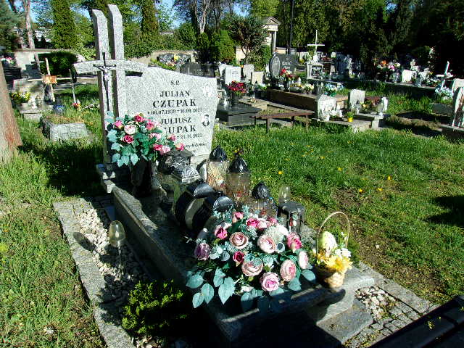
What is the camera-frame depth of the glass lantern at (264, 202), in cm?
242.0
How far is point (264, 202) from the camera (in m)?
2.345
